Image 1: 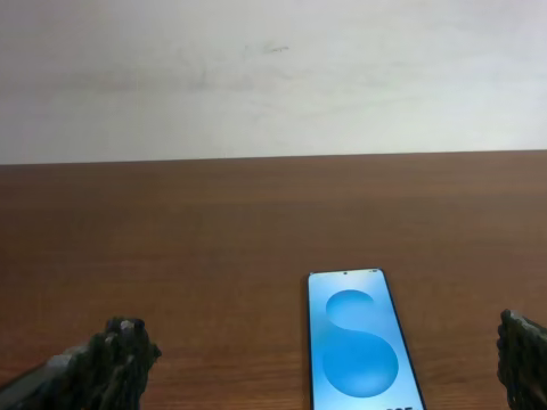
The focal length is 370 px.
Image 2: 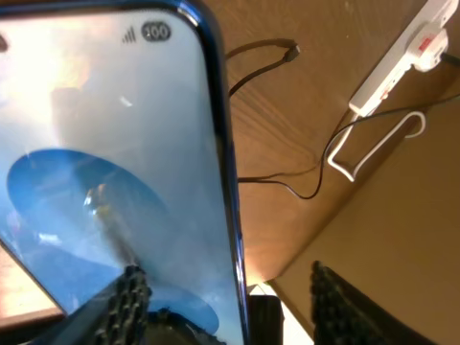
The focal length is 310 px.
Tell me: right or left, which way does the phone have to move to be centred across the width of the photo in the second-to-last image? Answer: left
